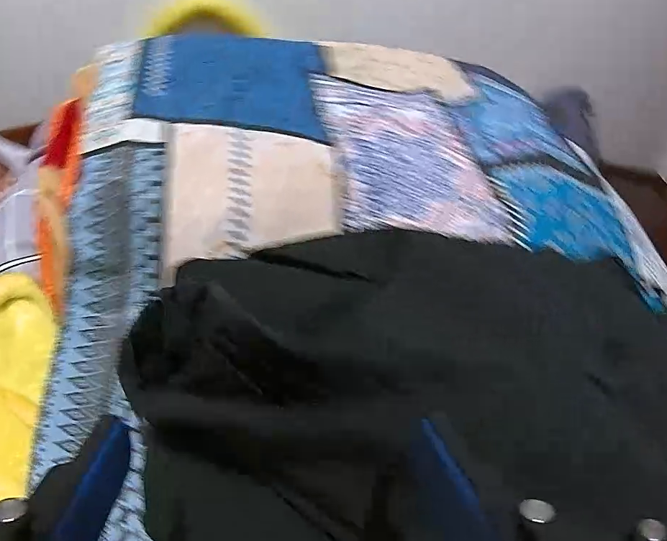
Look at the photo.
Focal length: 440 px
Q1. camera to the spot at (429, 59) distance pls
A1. It's roughly 60.6 centimetres from the lens.

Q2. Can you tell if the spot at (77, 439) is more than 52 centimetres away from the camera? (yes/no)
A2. No.

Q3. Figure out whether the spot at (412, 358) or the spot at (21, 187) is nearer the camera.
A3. The spot at (412, 358) is nearer.

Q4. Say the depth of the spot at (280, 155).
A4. It's about 40.8 centimetres away.

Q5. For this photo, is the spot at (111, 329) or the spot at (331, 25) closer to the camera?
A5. Looks like the spot at (111, 329).

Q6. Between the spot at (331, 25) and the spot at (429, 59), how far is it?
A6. That's roughly 66.6 centimetres.

